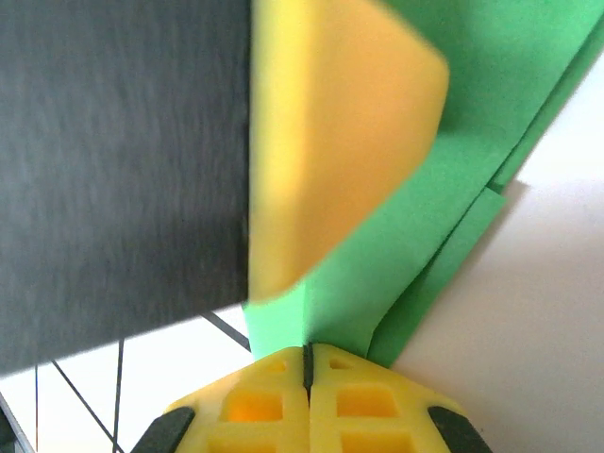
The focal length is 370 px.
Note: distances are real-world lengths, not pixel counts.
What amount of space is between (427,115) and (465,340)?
44 millimetres

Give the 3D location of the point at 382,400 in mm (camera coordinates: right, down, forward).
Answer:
(15, 32, 71)

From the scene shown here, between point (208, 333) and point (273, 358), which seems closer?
point (273, 358)

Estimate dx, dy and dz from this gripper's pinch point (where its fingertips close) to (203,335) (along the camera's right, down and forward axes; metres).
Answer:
(-0.035, 0.000, 0.030)

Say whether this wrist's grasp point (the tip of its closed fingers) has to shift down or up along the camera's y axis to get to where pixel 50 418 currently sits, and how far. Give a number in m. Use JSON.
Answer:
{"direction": "down", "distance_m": 0.085}

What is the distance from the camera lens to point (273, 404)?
7.1 centimetres

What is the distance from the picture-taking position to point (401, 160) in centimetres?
5.2

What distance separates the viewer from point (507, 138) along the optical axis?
0.061m

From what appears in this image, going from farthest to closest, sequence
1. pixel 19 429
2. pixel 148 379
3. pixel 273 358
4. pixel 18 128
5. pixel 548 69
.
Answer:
1. pixel 19 429
2. pixel 148 379
3. pixel 273 358
4. pixel 548 69
5. pixel 18 128

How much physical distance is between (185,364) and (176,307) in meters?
0.105

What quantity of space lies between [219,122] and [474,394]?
0.071 metres

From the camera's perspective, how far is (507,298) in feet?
0.218

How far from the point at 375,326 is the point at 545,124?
5.0 cm

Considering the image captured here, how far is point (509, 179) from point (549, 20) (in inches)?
0.96

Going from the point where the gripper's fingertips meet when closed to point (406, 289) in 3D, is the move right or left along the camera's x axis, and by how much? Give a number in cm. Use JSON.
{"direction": "right", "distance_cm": 2.0}

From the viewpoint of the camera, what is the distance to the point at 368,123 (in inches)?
1.54

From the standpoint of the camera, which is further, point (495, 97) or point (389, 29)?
point (495, 97)

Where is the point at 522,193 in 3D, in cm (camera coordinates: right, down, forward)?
(3.8, -0.6, 6.3)

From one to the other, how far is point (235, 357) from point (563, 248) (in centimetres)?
9.1

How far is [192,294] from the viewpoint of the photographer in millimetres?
39

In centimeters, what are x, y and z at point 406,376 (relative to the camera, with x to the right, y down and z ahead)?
(2.3, 3.2, 8.1)

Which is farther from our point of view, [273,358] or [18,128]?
[273,358]

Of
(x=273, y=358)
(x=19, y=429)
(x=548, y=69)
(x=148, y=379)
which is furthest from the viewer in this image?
(x=19, y=429)

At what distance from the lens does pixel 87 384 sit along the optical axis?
19.0 cm

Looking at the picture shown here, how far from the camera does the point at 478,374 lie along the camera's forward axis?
0.071 metres

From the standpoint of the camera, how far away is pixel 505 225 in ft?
0.214

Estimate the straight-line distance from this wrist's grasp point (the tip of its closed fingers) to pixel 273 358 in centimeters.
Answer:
1.5
